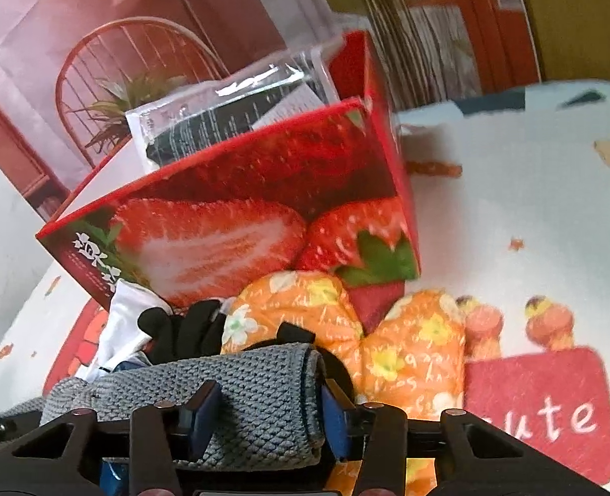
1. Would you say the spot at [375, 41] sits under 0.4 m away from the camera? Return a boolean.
False
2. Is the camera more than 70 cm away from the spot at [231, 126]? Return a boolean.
False
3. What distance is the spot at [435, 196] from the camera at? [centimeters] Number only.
30.2
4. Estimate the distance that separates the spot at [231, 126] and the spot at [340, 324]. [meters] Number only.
0.253
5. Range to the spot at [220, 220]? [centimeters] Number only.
23.5
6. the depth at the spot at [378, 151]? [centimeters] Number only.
18.7
